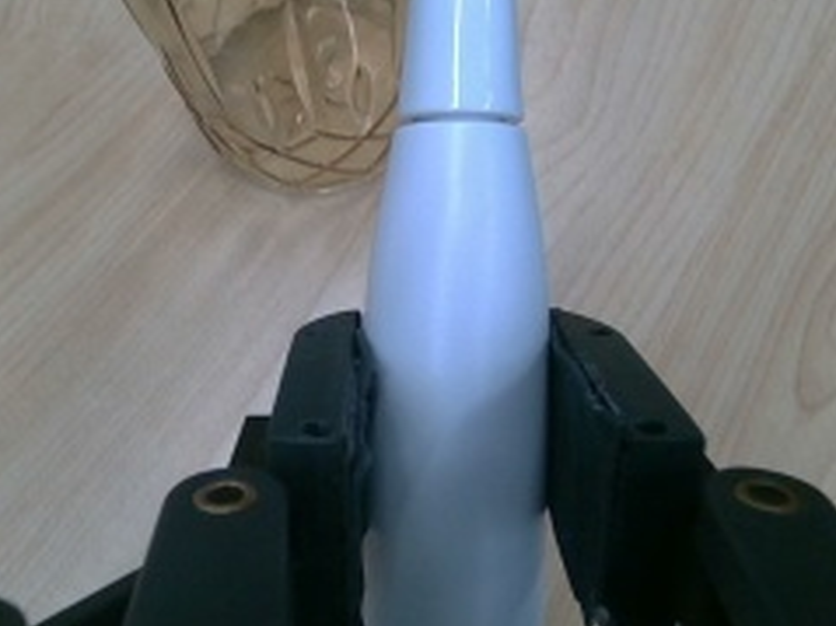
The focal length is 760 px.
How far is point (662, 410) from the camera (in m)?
0.08
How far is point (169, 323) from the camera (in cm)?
21.6
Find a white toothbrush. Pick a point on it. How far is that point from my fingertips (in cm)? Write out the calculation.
Where the fingertips would meet: pixel (439, 383), depth ≈ 11.4 cm
White toothbrush: pixel (456, 438), depth ≈ 9.1 cm
Forward = object depth - fingertip depth = 9.1 - 11.4 = -2.3 cm
Right of the fingertips ≈ 0.0 cm
Down from the fingertips ≈ 0.5 cm
Distance = √(forward² + right² + down²) = √((-2.3)² + 0.0² + 0.5²) = 2.4 cm
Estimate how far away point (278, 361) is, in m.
0.21
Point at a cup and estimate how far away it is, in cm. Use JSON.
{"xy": [267, 61], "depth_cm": 15.3}
